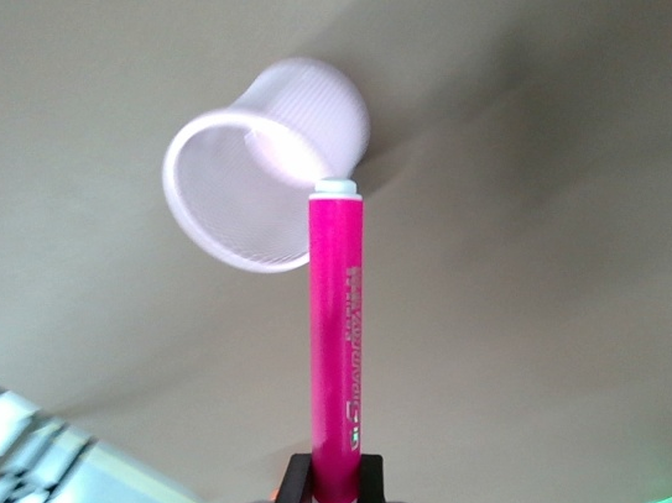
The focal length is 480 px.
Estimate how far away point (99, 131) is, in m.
0.336
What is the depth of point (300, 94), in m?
0.234
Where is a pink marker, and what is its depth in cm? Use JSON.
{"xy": [334, 203], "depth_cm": 12.3}
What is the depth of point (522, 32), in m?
0.249
